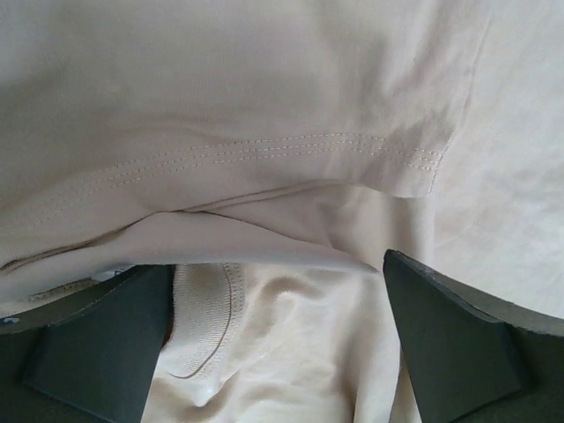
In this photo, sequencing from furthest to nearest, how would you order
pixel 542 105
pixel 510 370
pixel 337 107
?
pixel 542 105 → pixel 337 107 → pixel 510 370

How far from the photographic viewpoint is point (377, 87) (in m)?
0.139

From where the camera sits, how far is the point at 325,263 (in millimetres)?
150

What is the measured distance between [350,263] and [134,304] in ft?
0.306

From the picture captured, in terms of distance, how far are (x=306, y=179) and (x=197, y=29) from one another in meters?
0.068

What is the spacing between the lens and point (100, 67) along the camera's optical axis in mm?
114

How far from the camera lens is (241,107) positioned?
131 millimetres

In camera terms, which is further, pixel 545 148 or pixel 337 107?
pixel 545 148

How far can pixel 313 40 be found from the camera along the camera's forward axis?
12.8cm

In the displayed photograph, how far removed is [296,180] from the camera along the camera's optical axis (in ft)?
0.473

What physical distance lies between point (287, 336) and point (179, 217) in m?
0.096

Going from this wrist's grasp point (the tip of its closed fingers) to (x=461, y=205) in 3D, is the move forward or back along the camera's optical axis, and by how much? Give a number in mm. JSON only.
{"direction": "forward", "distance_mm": 53}

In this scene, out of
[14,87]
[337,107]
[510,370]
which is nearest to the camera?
[510,370]

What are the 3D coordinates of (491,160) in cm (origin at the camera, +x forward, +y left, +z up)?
(19.4, -11.7, 3.2)

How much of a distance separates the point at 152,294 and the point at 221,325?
4.0 cm

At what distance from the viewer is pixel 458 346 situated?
0.086m

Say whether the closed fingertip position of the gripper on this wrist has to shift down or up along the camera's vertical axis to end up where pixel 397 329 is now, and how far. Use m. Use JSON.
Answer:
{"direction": "down", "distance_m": 0.026}

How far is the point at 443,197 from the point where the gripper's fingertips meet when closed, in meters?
0.108

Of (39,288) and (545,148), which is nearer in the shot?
(39,288)

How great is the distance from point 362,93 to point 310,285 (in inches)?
3.66

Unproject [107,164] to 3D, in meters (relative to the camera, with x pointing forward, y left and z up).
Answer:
(0.124, 0.063, 0.019)

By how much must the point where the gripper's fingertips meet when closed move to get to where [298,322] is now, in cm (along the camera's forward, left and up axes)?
(3.6, -0.9, -4.0)

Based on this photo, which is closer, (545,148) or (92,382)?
(92,382)

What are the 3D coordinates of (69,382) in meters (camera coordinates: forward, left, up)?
(0.074, 0.047, -0.036)

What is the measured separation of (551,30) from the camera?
16.6 centimetres

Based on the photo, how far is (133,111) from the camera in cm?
12.2

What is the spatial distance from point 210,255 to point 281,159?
0.047 m
